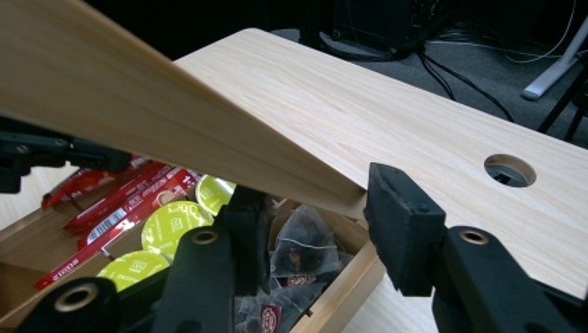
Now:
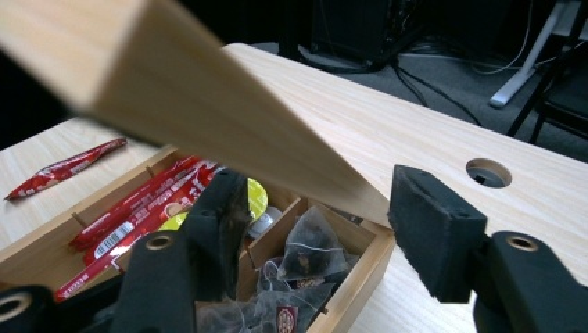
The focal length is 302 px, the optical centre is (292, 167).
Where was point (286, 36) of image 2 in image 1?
[307, 22]
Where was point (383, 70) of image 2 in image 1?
[408, 58]
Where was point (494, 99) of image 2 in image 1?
[528, 90]
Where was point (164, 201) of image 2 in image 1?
[157, 189]
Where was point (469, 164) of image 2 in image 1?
[488, 160]
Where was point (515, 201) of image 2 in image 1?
[537, 203]
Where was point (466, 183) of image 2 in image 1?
[484, 181]
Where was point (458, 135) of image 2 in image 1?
[478, 128]
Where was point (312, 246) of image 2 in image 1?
[304, 243]
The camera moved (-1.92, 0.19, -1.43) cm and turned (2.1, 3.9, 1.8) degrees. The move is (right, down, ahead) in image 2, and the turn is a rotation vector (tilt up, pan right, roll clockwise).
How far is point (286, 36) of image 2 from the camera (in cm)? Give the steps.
Same point in image 1: (307, 22)
Lens distortion: small
Corrected for the turn = (307, 22) rotated by (-2.1, -3.9, -1.8) degrees = (282, 35)
Disparity in x = 282 - 286 = -4 px, too small to triangulate
Depth ~ 164.6 cm
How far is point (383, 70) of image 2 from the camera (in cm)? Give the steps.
Same point in image 1: (408, 58)
Lens distortion: small
Corrected for the turn = (408, 58) rotated by (-2.1, -3.9, -1.8) degrees = (381, 70)
Disparity in x = 381 - 383 = -2 px, too small to triangulate
Depth ~ 182.7 cm
